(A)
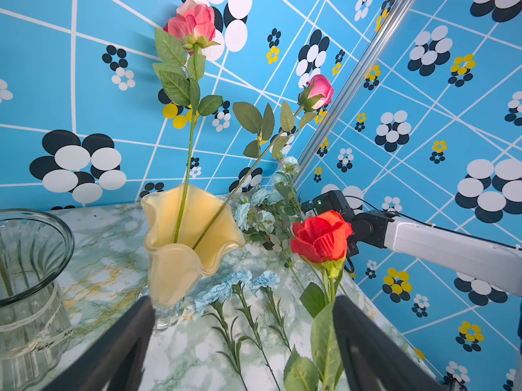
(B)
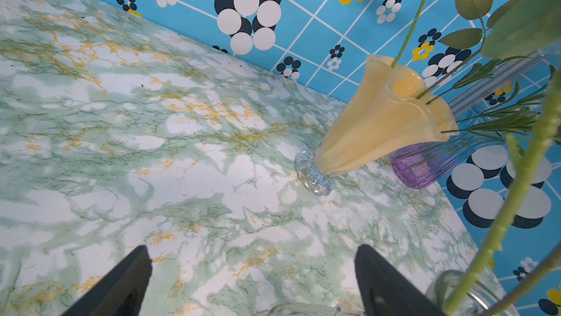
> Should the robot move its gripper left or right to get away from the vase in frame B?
left
